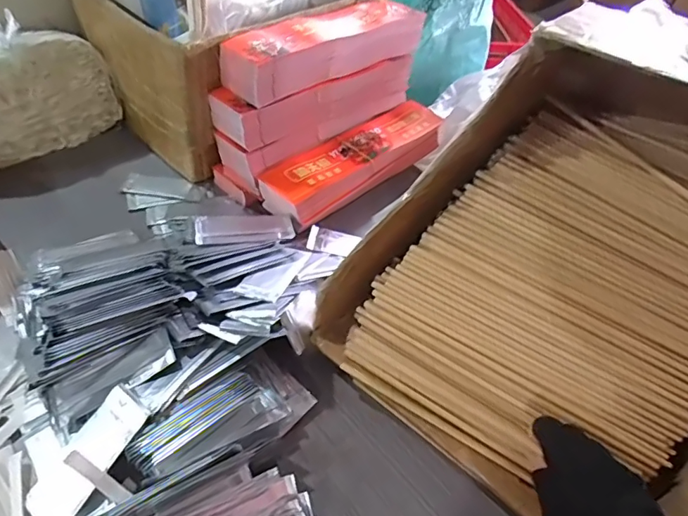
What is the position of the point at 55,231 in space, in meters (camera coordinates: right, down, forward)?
(-0.434, -0.040, 0.716)

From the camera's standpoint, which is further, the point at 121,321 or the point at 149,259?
the point at 149,259

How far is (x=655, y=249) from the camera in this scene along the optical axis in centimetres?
54.2

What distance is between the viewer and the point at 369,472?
0.484 meters

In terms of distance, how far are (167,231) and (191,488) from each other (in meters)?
0.351

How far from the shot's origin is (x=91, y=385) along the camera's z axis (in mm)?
458

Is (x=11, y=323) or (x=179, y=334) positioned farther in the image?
(x=11, y=323)

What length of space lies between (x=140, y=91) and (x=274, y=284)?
387 millimetres

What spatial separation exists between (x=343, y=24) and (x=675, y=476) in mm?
643

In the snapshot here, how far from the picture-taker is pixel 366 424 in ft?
1.701

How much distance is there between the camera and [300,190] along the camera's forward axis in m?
0.667

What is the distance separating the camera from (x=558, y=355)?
19.74 inches

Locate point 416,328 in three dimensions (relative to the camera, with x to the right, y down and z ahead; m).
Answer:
(0.076, 0.074, 0.529)

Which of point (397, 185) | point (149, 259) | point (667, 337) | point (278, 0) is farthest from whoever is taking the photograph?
point (397, 185)

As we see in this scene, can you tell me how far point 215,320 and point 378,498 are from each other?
0.750ft

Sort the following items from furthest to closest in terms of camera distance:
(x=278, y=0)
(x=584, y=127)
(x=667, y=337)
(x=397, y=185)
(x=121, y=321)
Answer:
(x=397, y=185) > (x=278, y=0) > (x=584, y=127) > (x=667, y=337) > (x=121, y=321)

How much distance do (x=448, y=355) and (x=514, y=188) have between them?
206 millimetres

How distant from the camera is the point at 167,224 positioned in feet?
2.183

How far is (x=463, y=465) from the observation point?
1.593 ft

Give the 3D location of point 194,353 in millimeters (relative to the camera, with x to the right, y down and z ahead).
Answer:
(-147, 94, 477)

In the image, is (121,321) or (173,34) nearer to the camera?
(121,321)

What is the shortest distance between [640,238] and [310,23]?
1.602 ft

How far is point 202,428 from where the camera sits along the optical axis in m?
0.449
